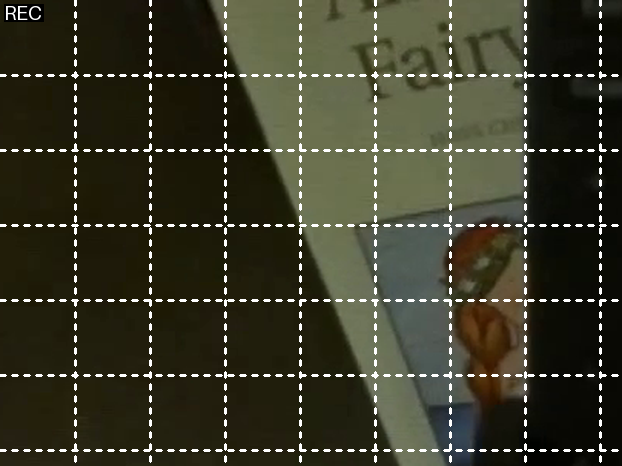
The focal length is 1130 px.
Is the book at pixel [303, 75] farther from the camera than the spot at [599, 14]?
Yep.

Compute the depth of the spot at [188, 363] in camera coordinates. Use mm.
About 293 millimeters.

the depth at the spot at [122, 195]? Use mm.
About 282 millimeters.

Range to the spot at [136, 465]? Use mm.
About 308 millimeters.

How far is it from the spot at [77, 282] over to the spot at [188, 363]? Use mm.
About 34 millimeters.

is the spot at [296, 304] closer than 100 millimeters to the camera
Nope.

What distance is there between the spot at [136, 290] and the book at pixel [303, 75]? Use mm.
About 87 millimeters.

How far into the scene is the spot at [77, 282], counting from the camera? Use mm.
About 292 millimeters.

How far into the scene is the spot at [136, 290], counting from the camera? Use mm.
About 289 millimeters.

